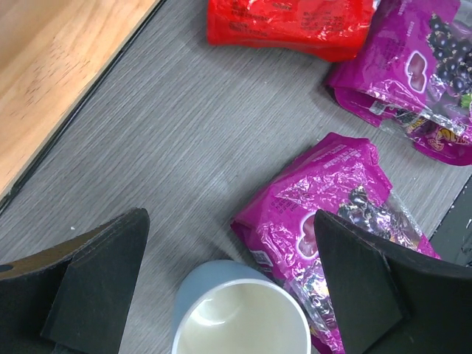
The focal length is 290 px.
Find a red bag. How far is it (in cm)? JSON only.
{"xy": [325, 29], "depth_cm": 23.7}
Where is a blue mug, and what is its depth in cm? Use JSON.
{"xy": [231, 311], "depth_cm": 24.9}
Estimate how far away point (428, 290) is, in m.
0.063
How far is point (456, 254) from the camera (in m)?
0.326
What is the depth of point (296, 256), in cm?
20.8
